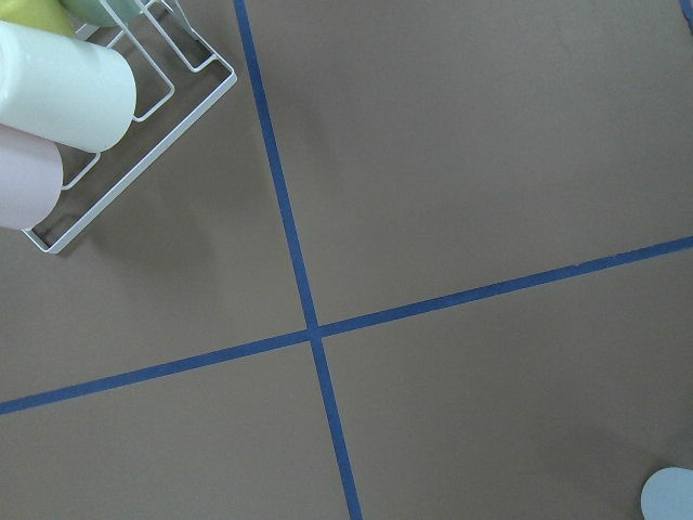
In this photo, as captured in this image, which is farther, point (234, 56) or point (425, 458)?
point (234, 56)

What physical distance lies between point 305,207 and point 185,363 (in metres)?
0.171

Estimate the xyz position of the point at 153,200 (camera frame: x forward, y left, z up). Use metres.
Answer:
(0.449, 0.173, 0.055)

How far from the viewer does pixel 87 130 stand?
13.73 inches

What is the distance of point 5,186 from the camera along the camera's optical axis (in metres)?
0.330

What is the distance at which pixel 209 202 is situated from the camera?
1.469 feet

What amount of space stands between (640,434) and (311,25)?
46.2 centimetres

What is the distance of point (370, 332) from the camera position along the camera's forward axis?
0.435m

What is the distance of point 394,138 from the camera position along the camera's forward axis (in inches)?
17.81

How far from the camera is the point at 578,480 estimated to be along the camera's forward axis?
0.422 m

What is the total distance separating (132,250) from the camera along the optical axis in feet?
1.458

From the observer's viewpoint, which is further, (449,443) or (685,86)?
(685,86)

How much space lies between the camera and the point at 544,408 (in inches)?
16.83

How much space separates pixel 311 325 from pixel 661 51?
0.404 meters

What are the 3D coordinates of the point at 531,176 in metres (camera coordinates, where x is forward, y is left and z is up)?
(0.448, -0.163, 0.077)

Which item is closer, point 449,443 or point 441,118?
point 449,443

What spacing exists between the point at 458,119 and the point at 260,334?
0.852 ft

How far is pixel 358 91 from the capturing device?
1.499 feet

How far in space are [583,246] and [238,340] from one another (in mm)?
311

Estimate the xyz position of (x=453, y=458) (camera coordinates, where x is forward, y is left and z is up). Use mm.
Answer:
(424, -89, -165)

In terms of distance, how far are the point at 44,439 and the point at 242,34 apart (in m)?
0.398
